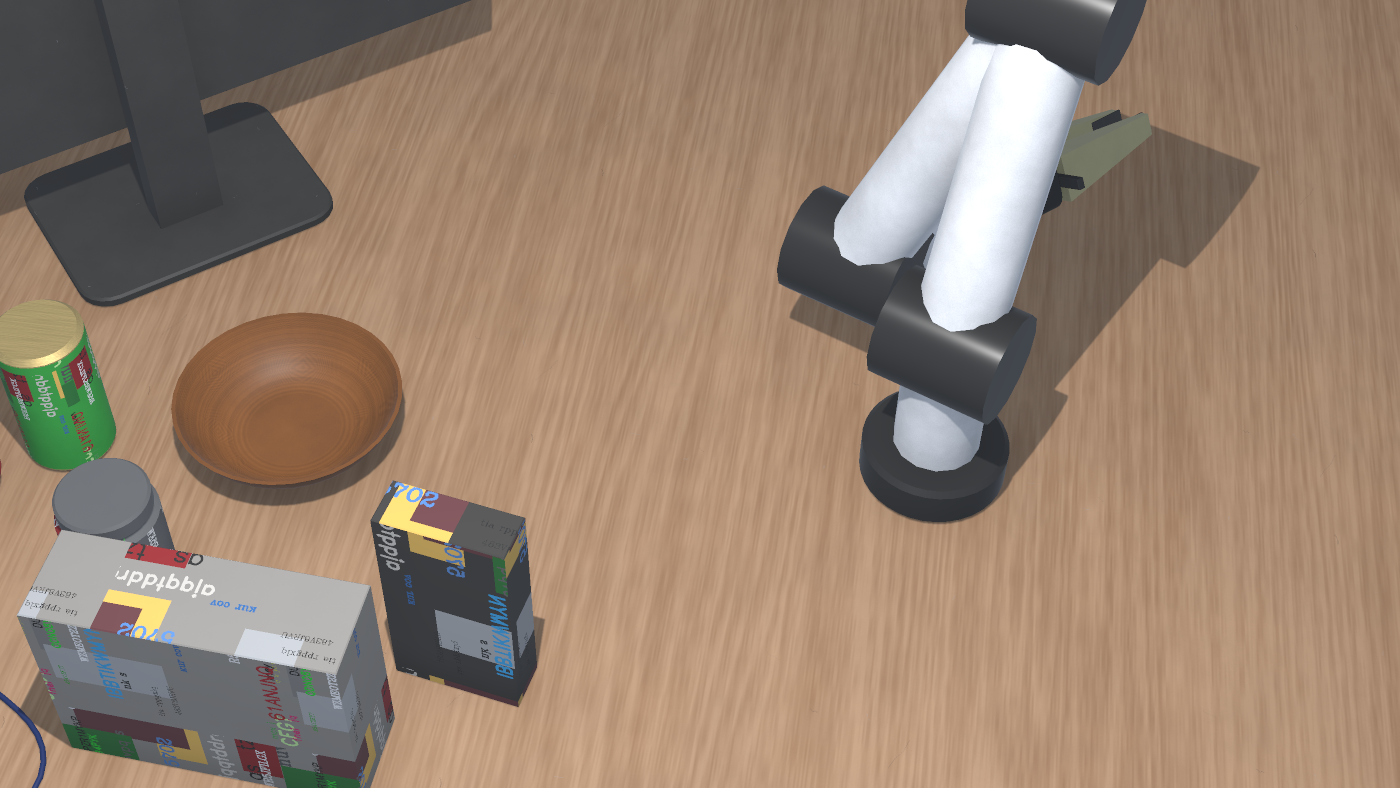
depth from camera for the bowl @ x=287, y=400
(Unit: feet)
5.0 feet
Distance of the monitor @ x=156, y=95 from the lens in feet?
5.1 feet
How much farther into the scene does the can @ x=54, y=384 lie than the box @ x=210, y=663 in feet?
0.7 feet
